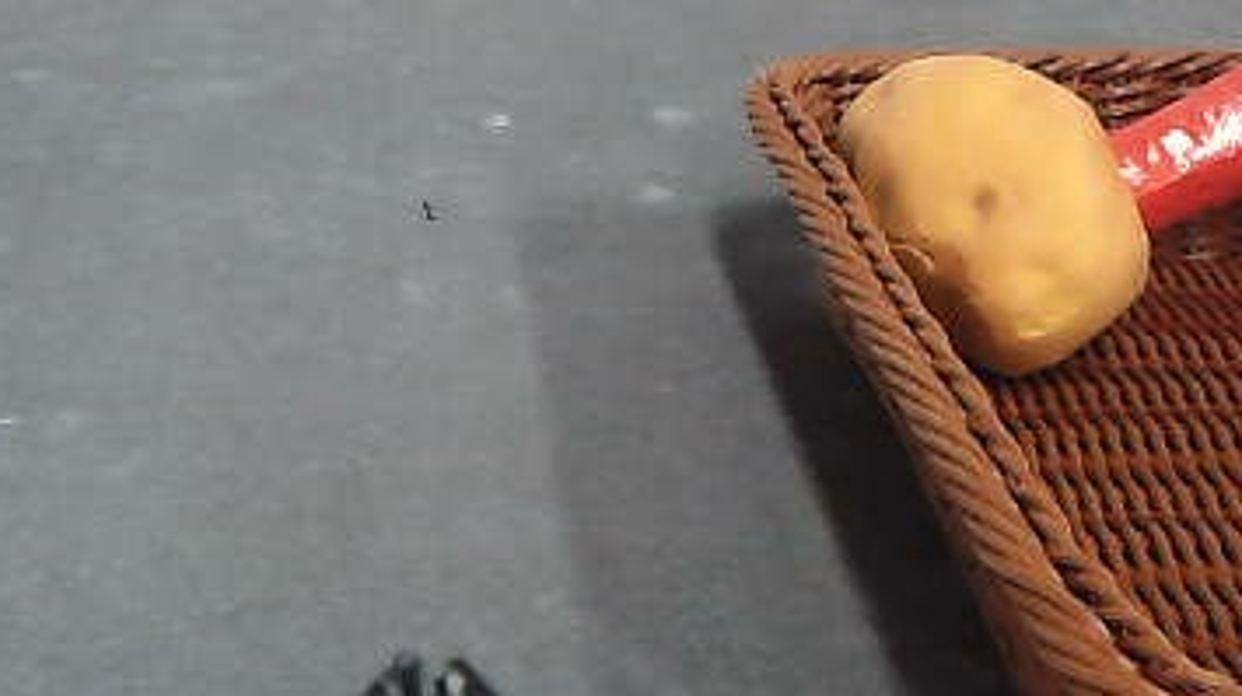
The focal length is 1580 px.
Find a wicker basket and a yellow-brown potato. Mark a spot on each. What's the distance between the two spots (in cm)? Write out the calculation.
Wicker basket: pixel (1236, 529), depth ~ 34.6 cm
Yellow-brown potato: pixel (998, 190), depth ~ 37.2 cm
Difference in the image plane ~ 8.8 cm
Depth difference = 37.2 - 34.6 = 2.6 cm
Distance = sqrt(difference in the image plane**2 + depth difference**2) = sqrt(8.8**2 + 2.6**2) = 9.2 cm
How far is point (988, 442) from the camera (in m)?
0.28
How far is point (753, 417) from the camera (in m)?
0.40
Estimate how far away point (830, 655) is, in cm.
32.6
